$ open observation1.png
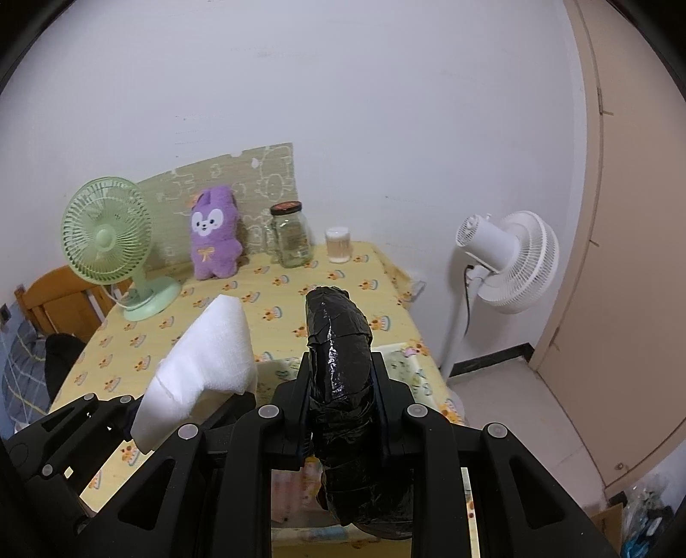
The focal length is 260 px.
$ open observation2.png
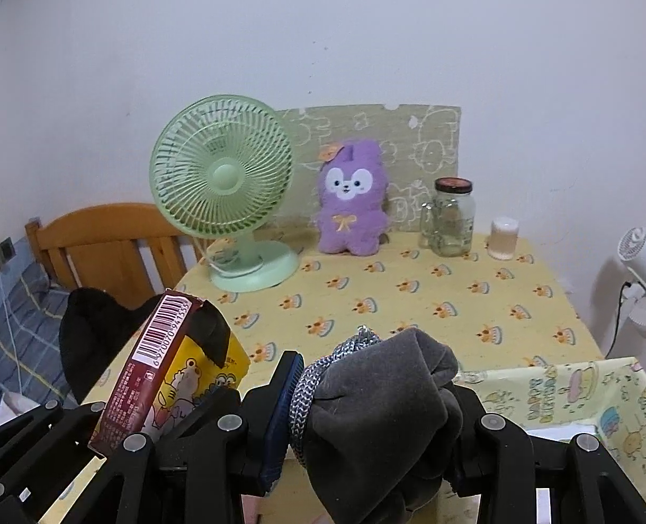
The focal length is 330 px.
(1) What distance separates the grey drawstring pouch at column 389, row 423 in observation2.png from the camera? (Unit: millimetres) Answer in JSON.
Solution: {"value_mm": 68}
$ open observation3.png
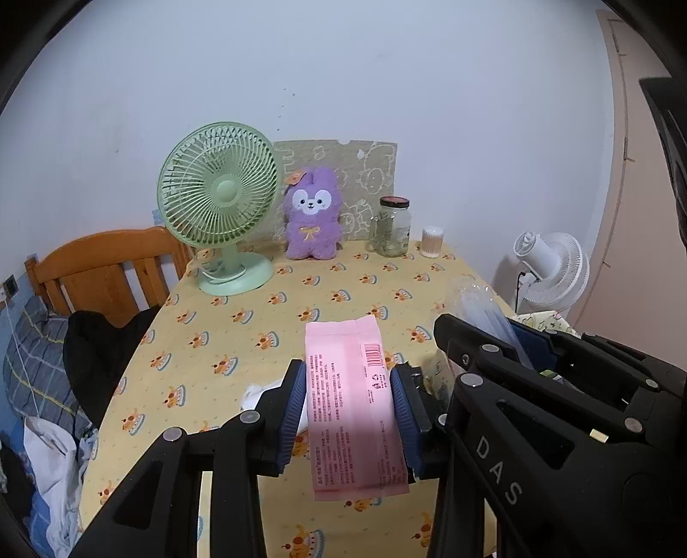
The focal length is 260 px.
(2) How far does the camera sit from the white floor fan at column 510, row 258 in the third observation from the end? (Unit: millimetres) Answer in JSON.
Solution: {"value_mm": 560}
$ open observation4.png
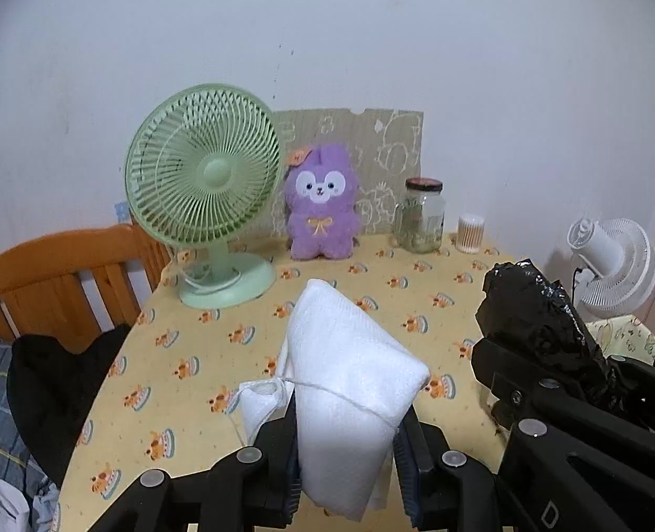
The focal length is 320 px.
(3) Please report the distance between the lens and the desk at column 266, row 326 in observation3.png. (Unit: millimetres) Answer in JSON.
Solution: {"value_mm": 416}
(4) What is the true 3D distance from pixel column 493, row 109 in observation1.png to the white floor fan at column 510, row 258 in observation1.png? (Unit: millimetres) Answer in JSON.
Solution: {"value_mm": 441}
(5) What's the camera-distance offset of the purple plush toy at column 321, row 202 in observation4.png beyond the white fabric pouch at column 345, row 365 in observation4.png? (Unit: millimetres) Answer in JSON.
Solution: {"value_mm": 490}
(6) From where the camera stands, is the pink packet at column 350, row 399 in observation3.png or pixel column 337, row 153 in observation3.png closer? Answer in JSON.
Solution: {"value": "pink packet at column 350, row 399 in observation3.png"}
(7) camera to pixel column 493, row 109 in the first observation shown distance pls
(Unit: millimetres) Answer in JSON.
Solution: {"value_mm": 523}
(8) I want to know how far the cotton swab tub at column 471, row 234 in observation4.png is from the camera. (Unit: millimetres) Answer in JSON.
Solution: {"value_mm": 614}
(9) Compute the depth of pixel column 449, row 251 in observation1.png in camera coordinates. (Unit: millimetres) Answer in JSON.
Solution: {"value_mm": 763}
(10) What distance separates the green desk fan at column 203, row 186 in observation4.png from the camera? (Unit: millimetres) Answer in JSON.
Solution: {"value_mm": 361}
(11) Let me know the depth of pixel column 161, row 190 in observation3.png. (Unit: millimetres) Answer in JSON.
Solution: {"value_mm": 303}
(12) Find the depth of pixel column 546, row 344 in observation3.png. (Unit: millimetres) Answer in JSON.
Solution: {"value_mm": 95}
